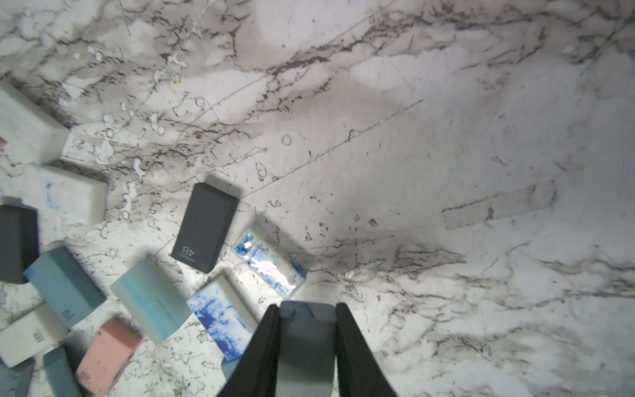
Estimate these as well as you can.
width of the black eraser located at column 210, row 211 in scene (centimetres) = 2.5
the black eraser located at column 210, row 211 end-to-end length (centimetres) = 4.6
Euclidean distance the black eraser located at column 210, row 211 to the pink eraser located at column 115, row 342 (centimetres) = 10.5
